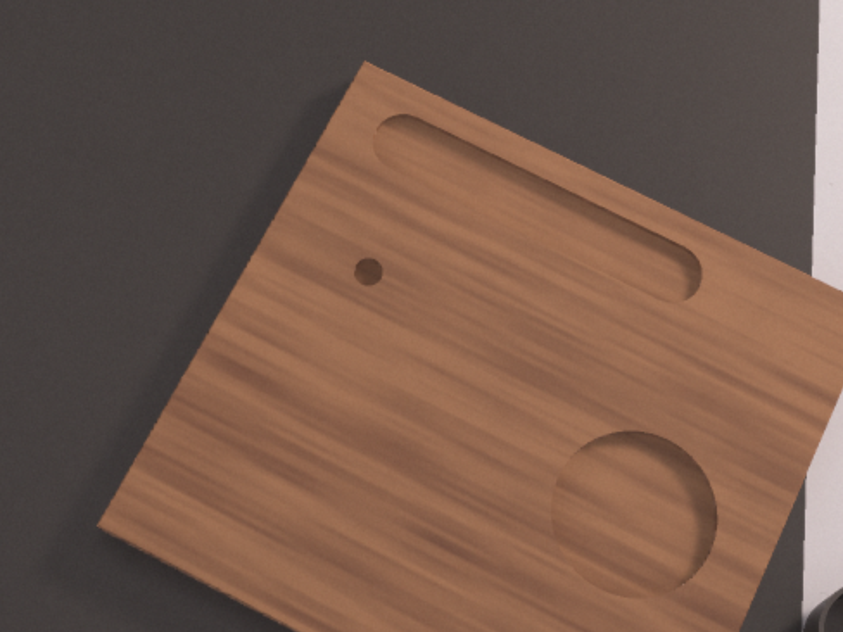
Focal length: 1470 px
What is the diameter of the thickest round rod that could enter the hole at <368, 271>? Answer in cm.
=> 1
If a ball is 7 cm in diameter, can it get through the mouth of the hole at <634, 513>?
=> Nope
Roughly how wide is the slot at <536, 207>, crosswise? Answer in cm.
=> 2
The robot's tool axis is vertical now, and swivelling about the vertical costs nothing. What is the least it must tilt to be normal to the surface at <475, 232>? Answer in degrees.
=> 0
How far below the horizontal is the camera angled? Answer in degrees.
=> 74
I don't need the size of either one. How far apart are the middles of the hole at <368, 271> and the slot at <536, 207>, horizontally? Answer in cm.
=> 6
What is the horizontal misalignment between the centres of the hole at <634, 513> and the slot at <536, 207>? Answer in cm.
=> 11
